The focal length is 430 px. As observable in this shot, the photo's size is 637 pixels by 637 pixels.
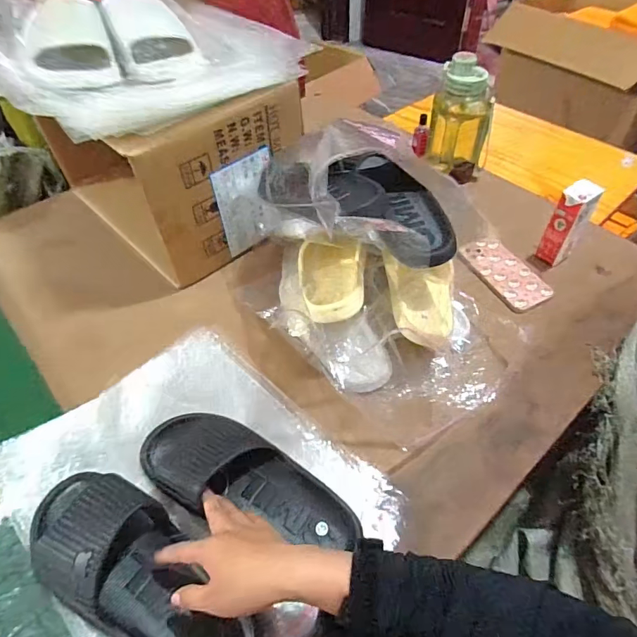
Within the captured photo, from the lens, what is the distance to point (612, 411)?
0.560 metres

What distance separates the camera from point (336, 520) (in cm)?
45.9

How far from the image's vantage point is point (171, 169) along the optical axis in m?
0.579

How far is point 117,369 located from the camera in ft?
2.076

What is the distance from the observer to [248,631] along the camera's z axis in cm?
39.5

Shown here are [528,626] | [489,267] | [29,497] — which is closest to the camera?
[528,626]

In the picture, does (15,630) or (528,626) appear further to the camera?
(15,630)

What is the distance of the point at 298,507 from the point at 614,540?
456 mm

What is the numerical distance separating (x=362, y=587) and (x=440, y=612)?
0.192 ft

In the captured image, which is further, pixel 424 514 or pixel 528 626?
pixel 424 514

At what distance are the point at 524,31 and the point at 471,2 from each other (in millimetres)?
859

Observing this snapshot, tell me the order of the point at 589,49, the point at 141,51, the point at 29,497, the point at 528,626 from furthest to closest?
the point at 589,49 > the point at 141,51 > the point at 29,497 > the point at 528,626

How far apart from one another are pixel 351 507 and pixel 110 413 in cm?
32.6

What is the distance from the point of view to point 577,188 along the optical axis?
24.99 inches

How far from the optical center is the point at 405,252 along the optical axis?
51.8cm

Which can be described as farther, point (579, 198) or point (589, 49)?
point (589, 49)

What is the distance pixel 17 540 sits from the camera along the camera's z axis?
447 mm

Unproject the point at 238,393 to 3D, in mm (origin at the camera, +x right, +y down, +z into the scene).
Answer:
(-105, 101, 573)

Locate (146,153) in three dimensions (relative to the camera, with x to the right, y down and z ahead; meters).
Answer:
(-0.208, -0.200, 0.549)

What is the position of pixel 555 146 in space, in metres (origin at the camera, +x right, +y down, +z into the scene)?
(0.554, -0.398, 0.996)

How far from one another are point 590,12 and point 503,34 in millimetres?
304

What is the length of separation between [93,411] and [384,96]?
2.451 meters

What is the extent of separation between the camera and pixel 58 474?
1.640ft
